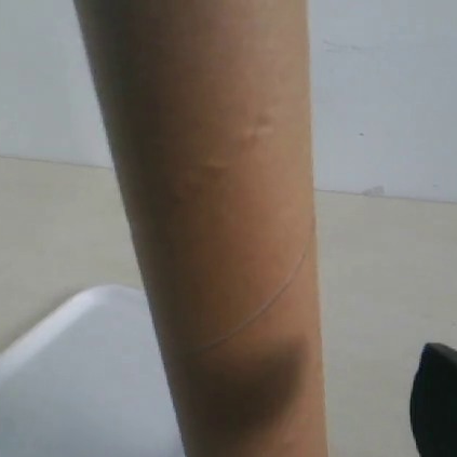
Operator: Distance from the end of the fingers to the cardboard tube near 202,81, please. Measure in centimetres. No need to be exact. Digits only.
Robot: 6
